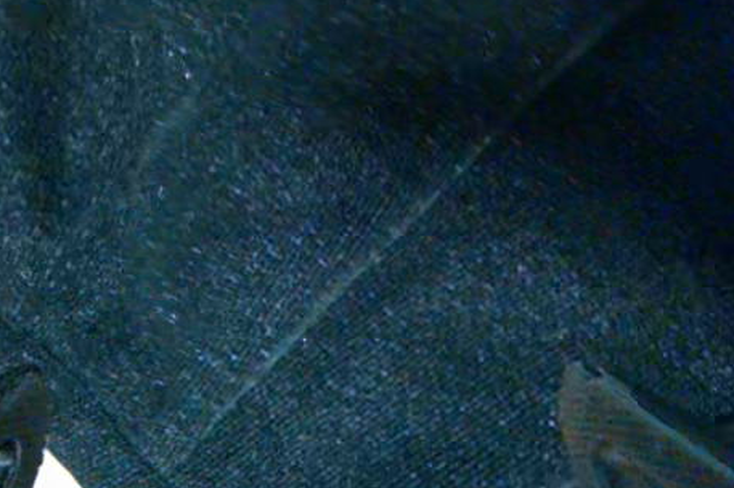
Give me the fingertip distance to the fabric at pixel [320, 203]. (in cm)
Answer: 13.8 cm
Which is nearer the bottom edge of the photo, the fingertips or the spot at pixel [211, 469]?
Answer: the spot at pixel [211, 469]
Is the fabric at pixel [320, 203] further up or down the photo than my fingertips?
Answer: up
